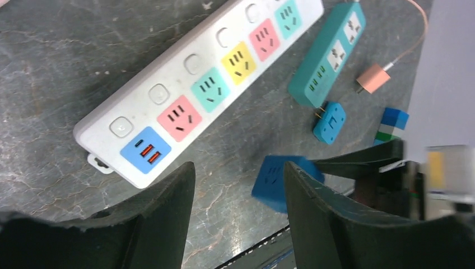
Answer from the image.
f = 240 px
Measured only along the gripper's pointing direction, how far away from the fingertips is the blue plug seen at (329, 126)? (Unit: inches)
Something like 7.4 inches.

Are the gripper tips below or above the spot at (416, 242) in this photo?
In the photo, the gripper tips are above the spot at (416, 242).

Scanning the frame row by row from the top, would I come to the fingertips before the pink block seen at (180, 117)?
No.

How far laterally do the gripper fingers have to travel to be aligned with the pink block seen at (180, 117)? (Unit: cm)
5.5 centimetres to the left, more or less.

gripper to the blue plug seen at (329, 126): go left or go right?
For the blue plug seen at (329, 126), it's right.

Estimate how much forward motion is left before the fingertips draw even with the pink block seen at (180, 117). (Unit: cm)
Approx. 7.8 centimetres.

